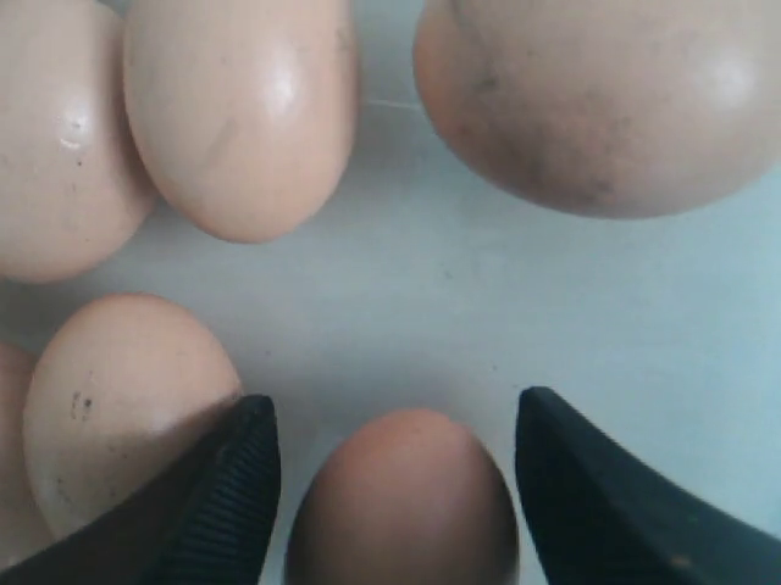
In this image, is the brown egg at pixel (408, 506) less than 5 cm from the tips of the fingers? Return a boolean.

True

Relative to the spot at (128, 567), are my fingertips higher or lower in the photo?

Higher

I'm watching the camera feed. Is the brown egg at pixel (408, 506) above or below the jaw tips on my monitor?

Below

